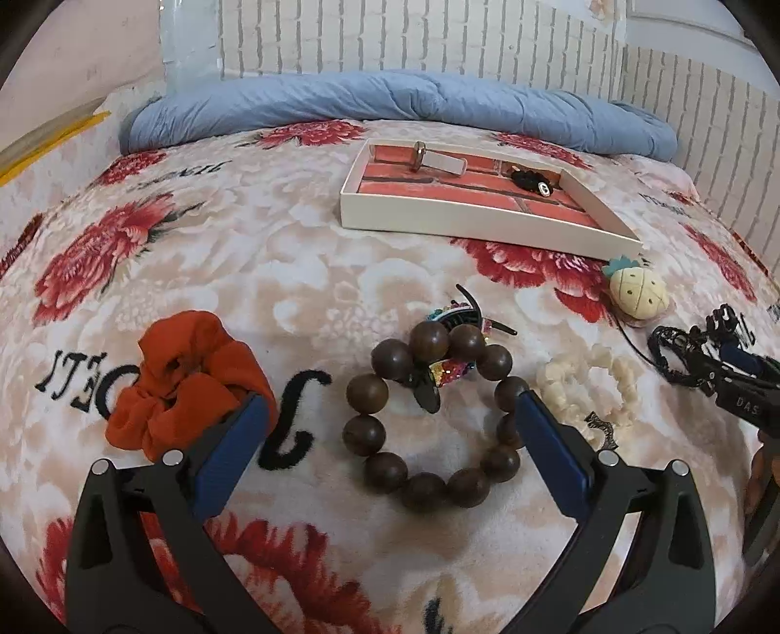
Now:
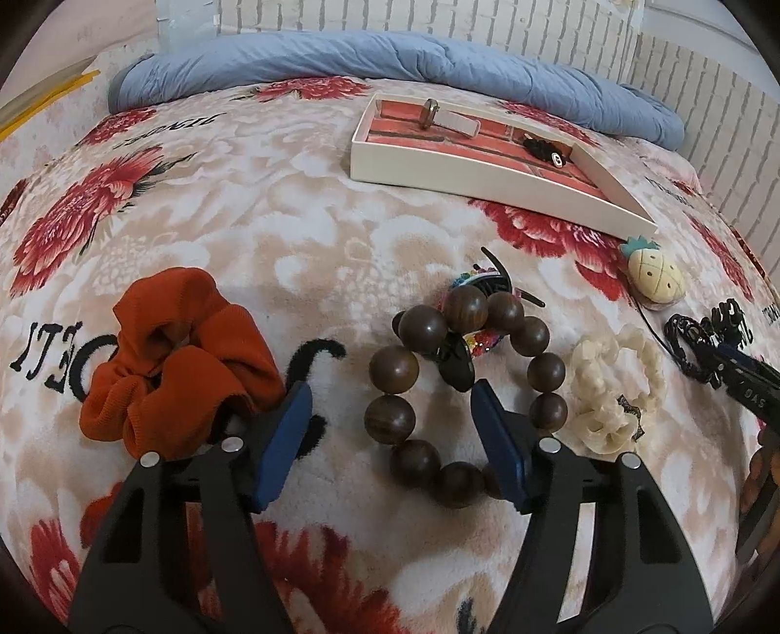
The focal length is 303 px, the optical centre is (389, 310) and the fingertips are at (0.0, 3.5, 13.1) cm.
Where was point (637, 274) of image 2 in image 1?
[617, 294]
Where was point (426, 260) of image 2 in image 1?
[406, 299]
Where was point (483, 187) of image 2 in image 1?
[464, 227]
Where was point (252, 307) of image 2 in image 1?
[253, 343]
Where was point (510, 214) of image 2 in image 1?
[491, 249]
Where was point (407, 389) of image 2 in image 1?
[378, 410]
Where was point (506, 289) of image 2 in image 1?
[475, 321]
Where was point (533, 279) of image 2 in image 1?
[508, 309]
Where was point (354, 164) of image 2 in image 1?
[344, 213]
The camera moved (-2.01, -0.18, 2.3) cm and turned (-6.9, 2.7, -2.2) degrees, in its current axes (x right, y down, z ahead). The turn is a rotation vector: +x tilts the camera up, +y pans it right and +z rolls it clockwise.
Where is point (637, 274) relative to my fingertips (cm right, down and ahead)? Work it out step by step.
In image 1: (617, 294)
Lens distortion: too large to triangulate
Estimated depth ≈ 18.7 cm
Right of the camera ≈ 20.6 cm
Down from the camera ≈ -3.0 cm
From the fingertips = (right, down, depth) − fingertips = (20.6, -3.0, 18.7) − (0.0, 3.5, 13.1) = (20.6, -6.5, 5.6) cm
Between the fingers? no
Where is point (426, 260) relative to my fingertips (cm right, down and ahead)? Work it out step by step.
In image 1: (406, 299)
Lens distortion: small
Corrected for the turn = (406, 299) rotated by (6.9, -2.7, 2.2) degrees = (393, 263)
Disparity in x = 393 − 426 = -33 px
Pixels from centre = 393 − 389 = 4 px
Depth = (focal length × move right − pixels from centre × move ahead) / disparity = (303 × (-2.01) − 4 × 2.3) / (-33) = (-609.03 − 9.2) / (-33) = -618.23 / (-33) = 18.7 cm
Right of the camera = (x − centre x) × depth / focal length = (426 − 389) × 18.7 / 303 = 2.3 cm
Down from the camera = (y − centre y) × depth / focal length = (260 − 310) × 18.7 / 303 = -3.1 cm
From the fingertips = (right, down, depth) − fingertips = (2.3, -3.1, 18.7) − (0.0, 3.5, 13.1) = (2.3, -6.6, 5.6) cm
Between the fingers? no
